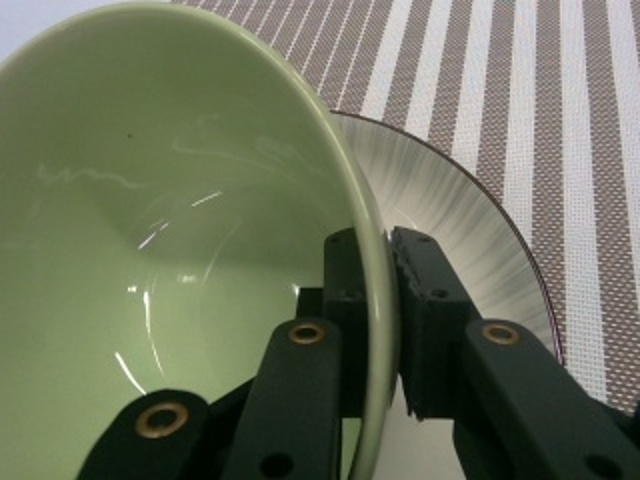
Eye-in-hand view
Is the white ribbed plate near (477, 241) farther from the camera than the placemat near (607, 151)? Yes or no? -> No.
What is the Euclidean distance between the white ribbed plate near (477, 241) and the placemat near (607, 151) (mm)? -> 84 mm.
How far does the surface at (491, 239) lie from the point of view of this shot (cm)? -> 13.4 cm.
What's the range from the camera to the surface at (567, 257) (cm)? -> 15.3 cm.
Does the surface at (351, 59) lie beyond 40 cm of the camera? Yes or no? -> No.
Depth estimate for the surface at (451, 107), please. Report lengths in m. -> 0.200 m.
